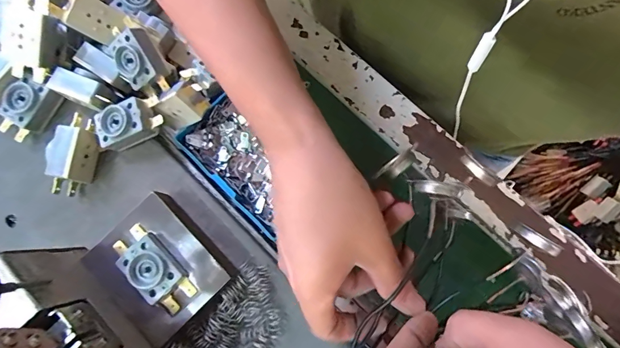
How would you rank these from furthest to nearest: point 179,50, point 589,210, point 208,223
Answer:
point 589,210 > point 179,50 > point 208,223

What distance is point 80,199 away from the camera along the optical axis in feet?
0.924

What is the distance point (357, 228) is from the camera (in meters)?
0.202

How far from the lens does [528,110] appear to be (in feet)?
0.969

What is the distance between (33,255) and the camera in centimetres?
21.9

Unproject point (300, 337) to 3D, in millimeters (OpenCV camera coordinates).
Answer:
(-6, 114, 260)

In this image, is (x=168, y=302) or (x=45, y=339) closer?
(x=45, y=339)

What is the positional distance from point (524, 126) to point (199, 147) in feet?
0.876

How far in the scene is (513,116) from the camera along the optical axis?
31.0cm

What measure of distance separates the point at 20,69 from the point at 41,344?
0.647ft

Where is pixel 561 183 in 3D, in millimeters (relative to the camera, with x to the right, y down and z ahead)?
(451, 18, 672)

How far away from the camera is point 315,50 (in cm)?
32.9

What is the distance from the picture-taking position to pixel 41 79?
0.276 m

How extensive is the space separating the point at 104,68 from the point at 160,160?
78mm

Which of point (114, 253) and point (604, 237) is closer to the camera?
point (114, 253)

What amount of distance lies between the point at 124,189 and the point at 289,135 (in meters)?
0.161

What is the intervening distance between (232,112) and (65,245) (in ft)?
0.515

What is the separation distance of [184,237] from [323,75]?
17.4 centimetres

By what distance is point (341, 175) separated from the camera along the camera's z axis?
0.663 ft

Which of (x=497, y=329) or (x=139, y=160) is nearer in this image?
(x=497, y=329)

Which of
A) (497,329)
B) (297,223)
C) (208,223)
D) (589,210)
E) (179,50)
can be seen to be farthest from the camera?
(589,210)

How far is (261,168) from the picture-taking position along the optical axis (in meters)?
0.303

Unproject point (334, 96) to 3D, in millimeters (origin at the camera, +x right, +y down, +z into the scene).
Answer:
(20, -66, 319)
